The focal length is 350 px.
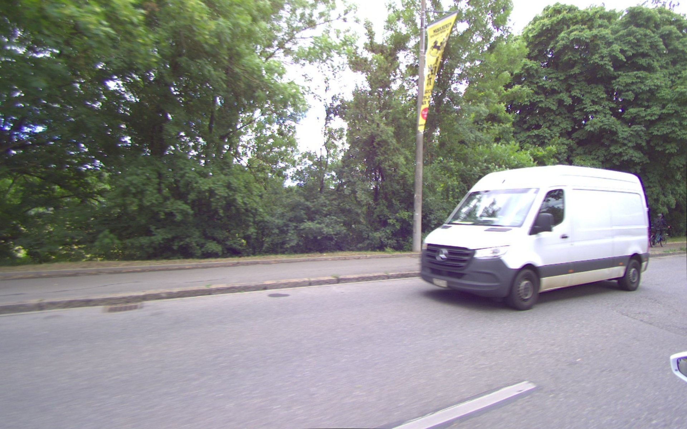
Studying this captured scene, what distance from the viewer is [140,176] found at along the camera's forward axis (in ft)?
28.8

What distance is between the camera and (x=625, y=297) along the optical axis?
6793 mm

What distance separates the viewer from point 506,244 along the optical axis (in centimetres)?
621

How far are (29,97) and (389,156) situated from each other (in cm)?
982

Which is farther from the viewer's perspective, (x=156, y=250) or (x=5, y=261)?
(x=156, y=250)

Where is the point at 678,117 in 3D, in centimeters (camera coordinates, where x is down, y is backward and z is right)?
(-509, -1864, 1760)

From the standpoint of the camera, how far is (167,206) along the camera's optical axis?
425 inches

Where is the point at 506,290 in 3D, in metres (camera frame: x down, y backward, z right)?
(1.42, -7.10, 3.24)

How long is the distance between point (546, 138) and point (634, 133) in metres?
4.29

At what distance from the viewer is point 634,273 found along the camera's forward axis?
8.15 metres

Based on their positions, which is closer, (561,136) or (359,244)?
(359,244)

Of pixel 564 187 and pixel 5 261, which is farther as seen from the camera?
pixel 5 261

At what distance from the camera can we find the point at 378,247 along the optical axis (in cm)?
1340

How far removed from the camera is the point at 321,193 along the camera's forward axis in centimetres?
1167

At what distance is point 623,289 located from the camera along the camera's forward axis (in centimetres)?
749

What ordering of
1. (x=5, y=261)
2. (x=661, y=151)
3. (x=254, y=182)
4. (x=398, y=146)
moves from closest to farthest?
(x=5, y=261) → (x=254, y=182) → (x=398, y=146) → (x=661, y=151)

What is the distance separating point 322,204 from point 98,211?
6634 millimetres

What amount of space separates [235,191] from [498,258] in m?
6.98

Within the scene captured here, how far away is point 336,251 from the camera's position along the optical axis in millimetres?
10987

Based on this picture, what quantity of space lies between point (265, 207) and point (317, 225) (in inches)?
88.5

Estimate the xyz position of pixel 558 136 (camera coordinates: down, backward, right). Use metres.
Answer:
(-4.70, -21.27, 12.82)

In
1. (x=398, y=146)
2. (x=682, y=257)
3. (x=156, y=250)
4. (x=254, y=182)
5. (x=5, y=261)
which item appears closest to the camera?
(x=5, y=261)

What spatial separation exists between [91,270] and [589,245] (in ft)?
33.6
